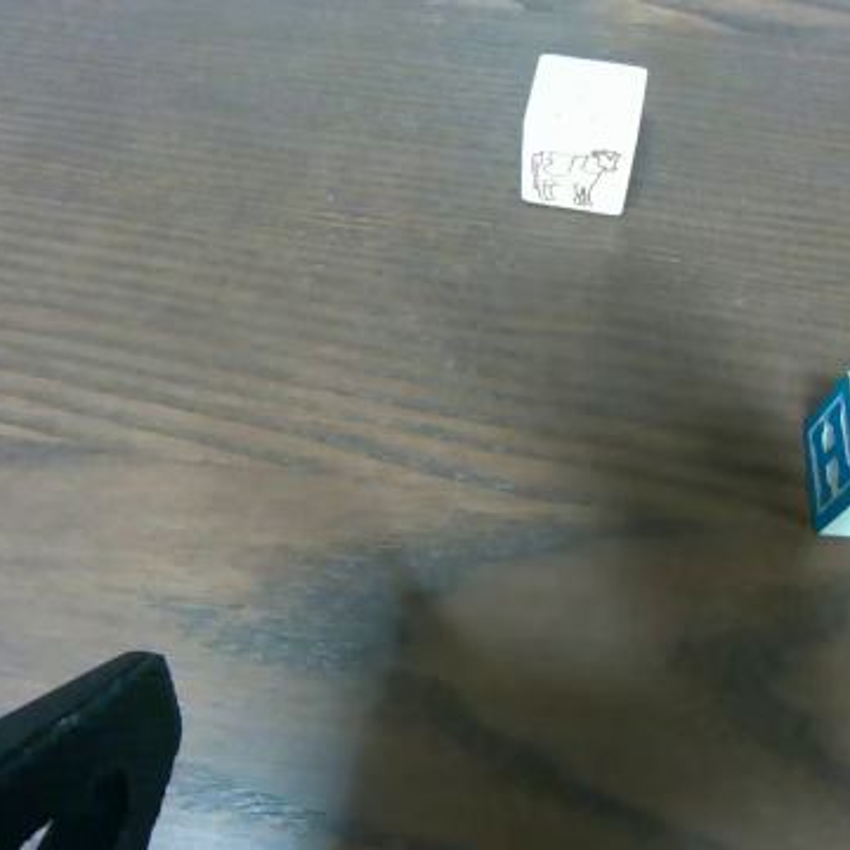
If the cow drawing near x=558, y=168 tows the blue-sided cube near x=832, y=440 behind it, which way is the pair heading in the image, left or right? left
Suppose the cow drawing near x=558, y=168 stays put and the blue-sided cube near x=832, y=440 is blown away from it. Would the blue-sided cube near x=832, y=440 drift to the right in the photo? yes
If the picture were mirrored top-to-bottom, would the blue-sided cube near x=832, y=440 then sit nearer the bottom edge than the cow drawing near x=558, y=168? no
